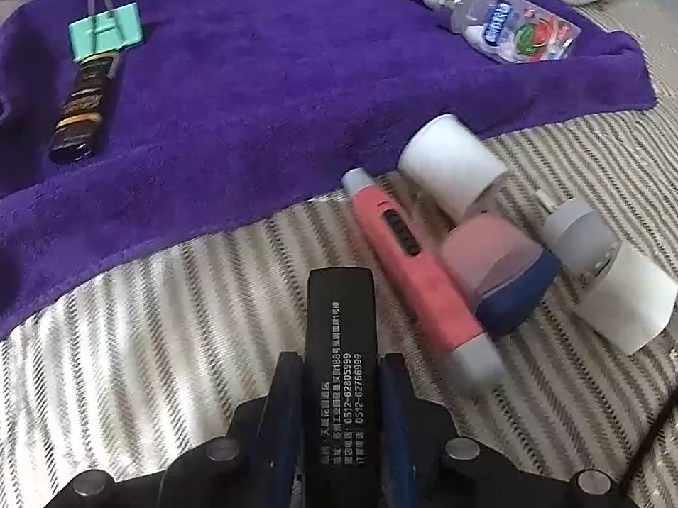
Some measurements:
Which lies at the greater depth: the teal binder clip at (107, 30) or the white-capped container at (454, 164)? That would be the teal binder clip.
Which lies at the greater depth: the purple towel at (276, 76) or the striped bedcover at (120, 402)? That would be the purple towel.
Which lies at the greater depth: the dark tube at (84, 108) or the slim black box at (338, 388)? That would be the dark tube.
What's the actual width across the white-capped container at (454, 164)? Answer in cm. Close to 3.5 cm.
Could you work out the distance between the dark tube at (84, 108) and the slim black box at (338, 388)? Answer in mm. Just about 165 mm.
